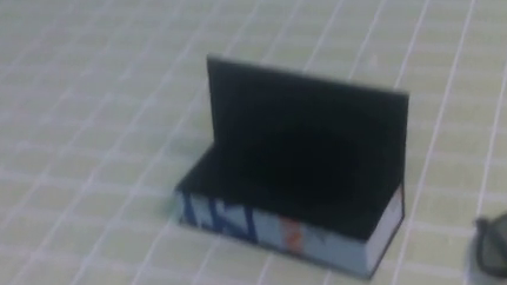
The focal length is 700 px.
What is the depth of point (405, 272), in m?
0.494
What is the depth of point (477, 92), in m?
0.626
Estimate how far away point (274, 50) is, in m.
0.703
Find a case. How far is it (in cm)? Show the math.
Position in the image: (301, 158)
Opposite edges: (277, 251), (320, 78)
Apparent size = sqrt((320 - 277)^2 + (251 - 78)^2) = 178 px
Actual size: about 12.9 cm
Distance = focal length * actual size / apparent size = 700 * 12.9 / 178 = 50.7 cm
